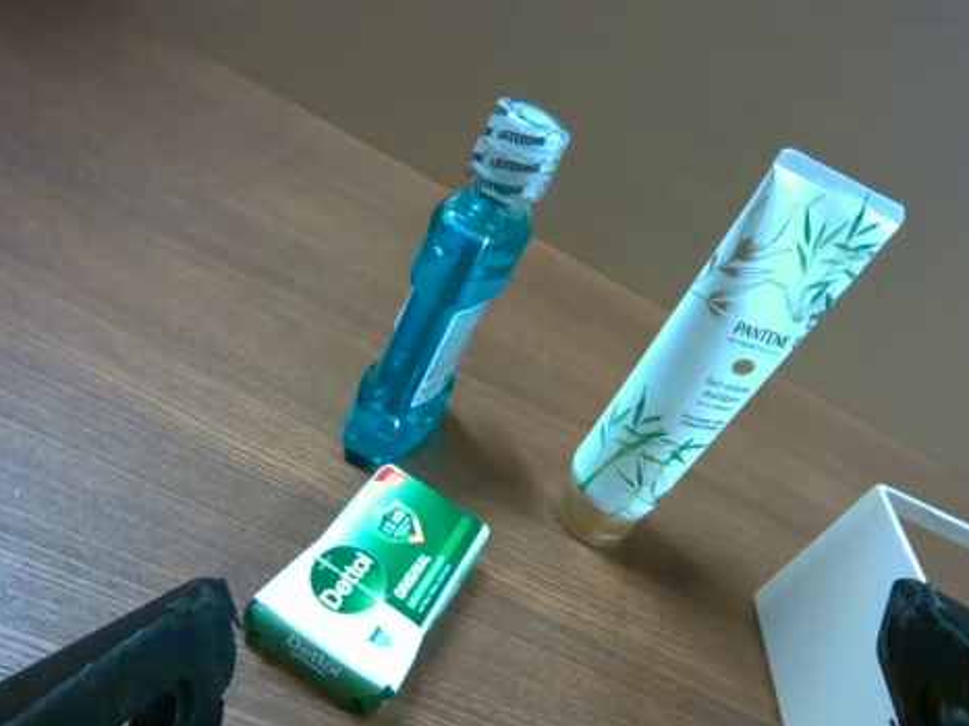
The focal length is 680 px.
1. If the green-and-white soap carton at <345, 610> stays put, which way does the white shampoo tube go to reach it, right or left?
Left
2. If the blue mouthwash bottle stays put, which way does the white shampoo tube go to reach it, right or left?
Left
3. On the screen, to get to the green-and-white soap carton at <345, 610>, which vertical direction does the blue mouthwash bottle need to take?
Down
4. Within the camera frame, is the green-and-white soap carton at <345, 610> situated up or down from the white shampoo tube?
Down
